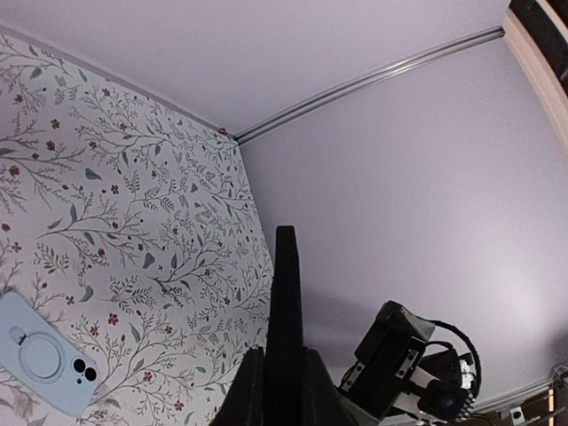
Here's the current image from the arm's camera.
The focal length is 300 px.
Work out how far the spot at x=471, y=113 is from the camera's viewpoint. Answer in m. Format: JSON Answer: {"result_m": 0.708}
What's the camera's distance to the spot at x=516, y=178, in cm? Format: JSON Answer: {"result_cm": 64.8}
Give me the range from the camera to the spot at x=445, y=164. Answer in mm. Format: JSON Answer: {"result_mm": 733}
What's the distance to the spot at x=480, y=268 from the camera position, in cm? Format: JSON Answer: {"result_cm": 67.5}
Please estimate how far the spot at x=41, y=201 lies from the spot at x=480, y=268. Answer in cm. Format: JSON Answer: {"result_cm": 92.9}
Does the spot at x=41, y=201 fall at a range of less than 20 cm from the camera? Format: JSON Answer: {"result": false}
